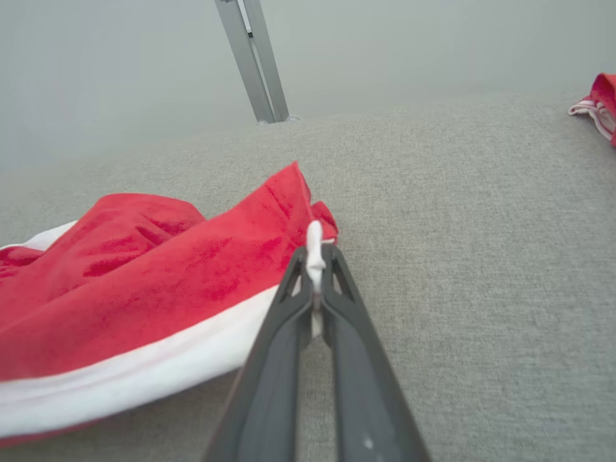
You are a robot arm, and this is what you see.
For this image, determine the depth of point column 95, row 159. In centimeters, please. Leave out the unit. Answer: 40.2
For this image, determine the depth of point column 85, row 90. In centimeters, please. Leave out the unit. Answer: 70.4
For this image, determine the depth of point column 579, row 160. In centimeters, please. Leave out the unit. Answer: 21.7
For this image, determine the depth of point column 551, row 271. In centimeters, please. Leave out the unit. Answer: 16.1
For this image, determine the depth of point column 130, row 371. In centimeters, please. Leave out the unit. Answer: 11.8
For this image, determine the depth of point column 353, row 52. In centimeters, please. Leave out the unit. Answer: 58.4
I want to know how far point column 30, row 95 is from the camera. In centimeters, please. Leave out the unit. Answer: 72.8
